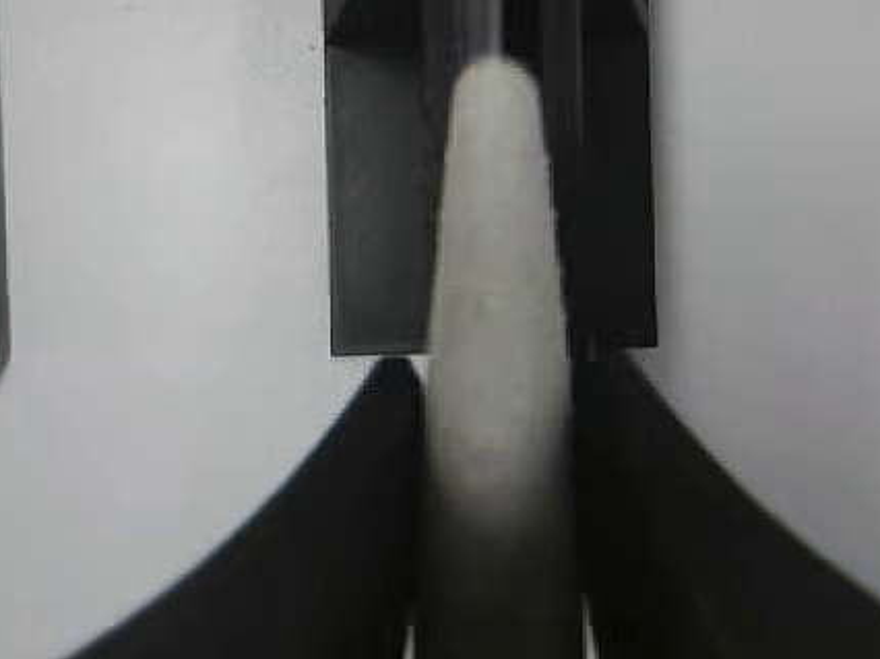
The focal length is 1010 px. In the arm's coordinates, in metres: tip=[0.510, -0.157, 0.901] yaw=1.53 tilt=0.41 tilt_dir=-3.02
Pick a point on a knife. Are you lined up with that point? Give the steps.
Knife: pixel (494, 286)
Where the gripper would land: (504, 435)
Error right in the image ≈ -0.001 m
Error up in the image ≈ 0.019 m
Image right, in the arm's axes = (cos(yaw), sin(yaw)) = (cos(1.53), sin(1.53)) = (0.041, 0.999)
Image up, in the arm's axes = (-sin(yaw), cos(yaw)) = (-0.999, 0.041)
Move = error right × image right + error up × image up = -0.001 × (0.041, 0.999) + 0.019 × (-0.999, 0.041) = (-0.019, 0.000) m
Target = tip + move = (0.510, -0.157) + (-0.019, 0.000) = (0.491, -0.157) m
Length of the move = √((-0.019)² + 0.000²) = 0.019 m
Lined up (within 0.02 m)? 0.019 < 0.02, so yes
